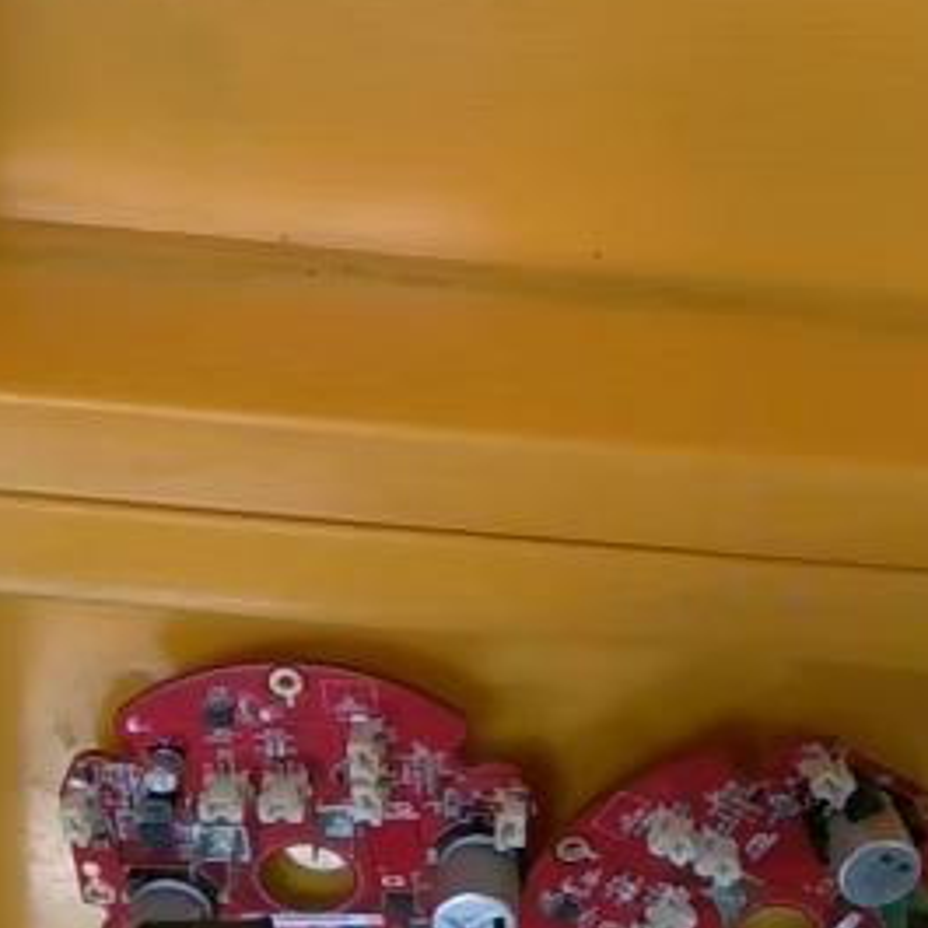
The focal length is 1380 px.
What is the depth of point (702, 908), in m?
0.267
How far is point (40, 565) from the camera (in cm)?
18.8
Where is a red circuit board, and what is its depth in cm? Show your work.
Position in the image: (337, 814)
Endpoints: (80, 753), (433, 869)
Span in the image = √((433 - 80)² + (869 - 753)²) = 372 px
True span ≈ 7.1 cm
Distance from the camera = focal length × true span / span in the image = 1380 × 7.1 / 372 = 26.3 cm
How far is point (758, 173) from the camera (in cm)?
23.9
